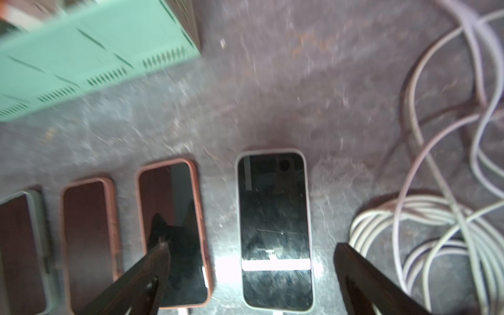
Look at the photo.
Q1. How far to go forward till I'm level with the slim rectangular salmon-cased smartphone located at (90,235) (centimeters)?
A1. 9.3 centimeters

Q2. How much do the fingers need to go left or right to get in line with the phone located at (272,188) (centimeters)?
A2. right 2.4 centimeters

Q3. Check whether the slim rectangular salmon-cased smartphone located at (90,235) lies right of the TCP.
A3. no

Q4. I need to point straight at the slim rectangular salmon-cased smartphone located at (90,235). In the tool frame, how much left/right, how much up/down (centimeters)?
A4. left 20.3 centimeters and down 9.8 centimeters

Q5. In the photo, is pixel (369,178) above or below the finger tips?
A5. above

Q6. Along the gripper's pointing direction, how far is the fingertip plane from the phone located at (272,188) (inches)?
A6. 3.6 inches

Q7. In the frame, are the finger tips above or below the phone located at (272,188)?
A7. below

